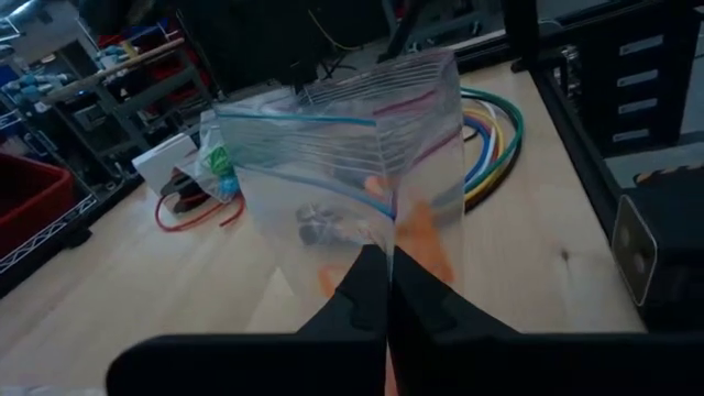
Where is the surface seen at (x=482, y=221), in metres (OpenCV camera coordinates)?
(0.098, 0.016, 0.272)

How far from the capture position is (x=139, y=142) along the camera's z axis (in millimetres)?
3392

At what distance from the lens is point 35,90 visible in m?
3.160

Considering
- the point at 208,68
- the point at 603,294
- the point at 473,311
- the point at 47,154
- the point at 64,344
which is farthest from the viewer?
the point at 208,68

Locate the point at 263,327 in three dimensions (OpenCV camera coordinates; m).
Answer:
(-0.068, 0.094, 0.264)

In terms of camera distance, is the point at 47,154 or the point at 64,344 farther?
the point at 47,154

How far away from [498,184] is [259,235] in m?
0.241

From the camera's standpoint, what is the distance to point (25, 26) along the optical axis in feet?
11.056

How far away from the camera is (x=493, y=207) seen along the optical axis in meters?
0.280

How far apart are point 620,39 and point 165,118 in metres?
4.124

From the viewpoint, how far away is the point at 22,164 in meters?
1.196

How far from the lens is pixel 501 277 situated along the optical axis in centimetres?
22.4

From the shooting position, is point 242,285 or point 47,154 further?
point 47,154

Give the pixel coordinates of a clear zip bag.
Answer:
(363, 165)

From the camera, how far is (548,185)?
0.278 m

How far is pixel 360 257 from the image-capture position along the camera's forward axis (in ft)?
0.318

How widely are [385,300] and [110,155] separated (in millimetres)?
4337

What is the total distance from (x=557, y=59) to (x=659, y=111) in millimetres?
193
